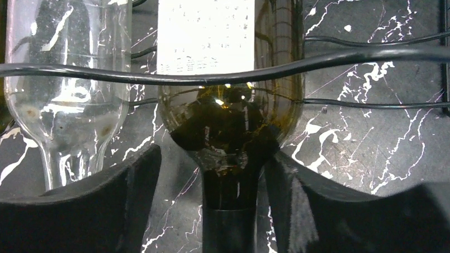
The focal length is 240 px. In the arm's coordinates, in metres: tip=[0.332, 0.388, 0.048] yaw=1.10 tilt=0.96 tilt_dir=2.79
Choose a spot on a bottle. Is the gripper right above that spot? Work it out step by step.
Bottle: at (230, 122)
Spot straight below the gripper: (210, 150)
Error right in the picture ≈ 0.018 m
Error up in the picture ≈ 0.013 m
Picture right, in the arm's axes = (cos(yaw), sin(yaw)) = (cos(1.10), sin(1.10)) = (0.454, 0.891)
Picture up, in the arm's axes = (-sin(yaw), cos(yaw)) = (-0.891, 0.454)
Move = error right × picture right + error up × picture up = 0.018 × (0.454, 0.891) + 0.013 × (-0.891, 0.454) = (-0.003, 0.022) m
Target = tip + move = (0.332, 0.388) + (-0.003, 0.022) = (0.329, 0.410) m
Length of the move = √((-0.003)² + 0.022²) = 0.022 m
Lined up (within 0.02 m)? 0.022 ≥ 0.02, so no
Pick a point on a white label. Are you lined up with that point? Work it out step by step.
White label: at (205, 18)
Spot straight below the gripper: (210, 150)
Error right in the picture ≈ 0.011 m (measured in the arm's xy plane; from this camera angle, the point appears left of the landing spot)
Error up in the picture ≈ 0.054 m
Picture right, in the arm's axes = (cos(yaw), sin(yaw)) = (cos(1.10), sin(1.10)) = (0.454, 0.891)
Picture up, in the arm's axes = (-sin(yaw), cos(yaw)) = (-0.891, 0.454)
Move = error right × picture right + error up × picture up = 0.011 × (0.454, 0.891) + 0.054 × (-0.891, 0.454) = (-0.043, 0.034) m
Target = tip + move = (0.332, 0.388) + (-0.043, 0.034) = (0.289, 0.422) m
Length of the move = √((-0.043)² + 0.034²) = 0.055 m
Lined up (within 0.02 m)? 0.055 ≥ 0.02, so no
